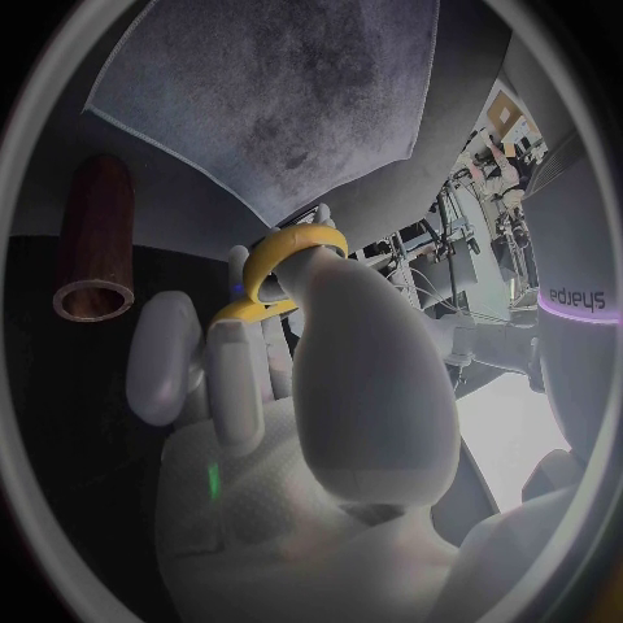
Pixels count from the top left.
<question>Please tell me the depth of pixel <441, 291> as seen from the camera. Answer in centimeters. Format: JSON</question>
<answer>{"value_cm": 112.5}</answer>
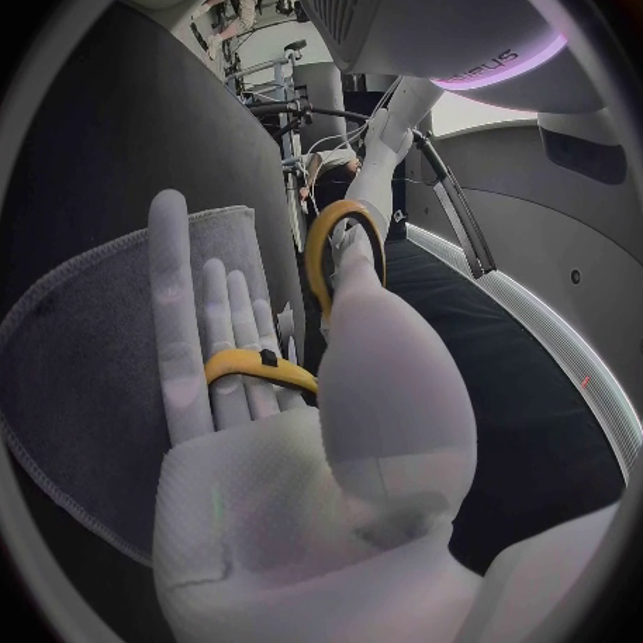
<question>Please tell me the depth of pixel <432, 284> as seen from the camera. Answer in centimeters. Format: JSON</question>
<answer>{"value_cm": 158.4}</answer>
